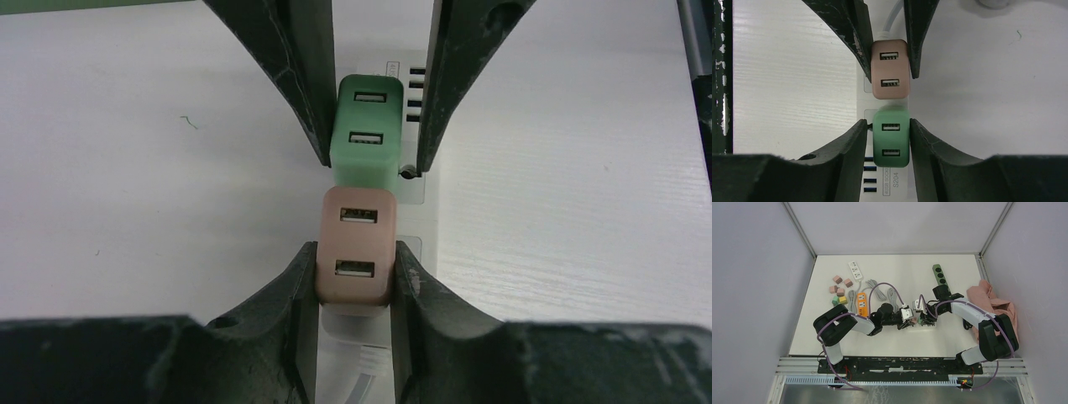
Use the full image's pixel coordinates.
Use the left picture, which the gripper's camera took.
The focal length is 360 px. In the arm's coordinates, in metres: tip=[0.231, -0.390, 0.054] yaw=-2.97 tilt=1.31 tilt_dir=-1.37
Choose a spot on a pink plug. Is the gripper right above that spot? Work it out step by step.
Pink plug: at (356, 244)
Going straight down, the gripper lands at: (356, 249)
Gap right in the image ~ 0.004 m
Gap up in the image ~ -0.009 m
Image right, in the arm's axes = (cos(yaw), sin(yaw)) = (cos(-2.97), sin(-2.97)) = (-0.985, -0.171)
Image up, in the arm's axes = (-sin(yaw), cos(yaw)) = (0.171, -0.985)
Move = gap right * image right + gap up * image up = 0.004 * (-0.985, -0.171) + (-0.009) * (0.171, -0.985) = (-0.005, 0.008) m
Goal = tip + move = (0.231, -0.390) + (-0.005, 0.008) = (0.226, -0.382) m
Length of the move = sqrt((-0.005)**2 + 0.008**2) = 0.009 m
Lined up (within 0.02 m)? 0.009 < 0.02, so yes
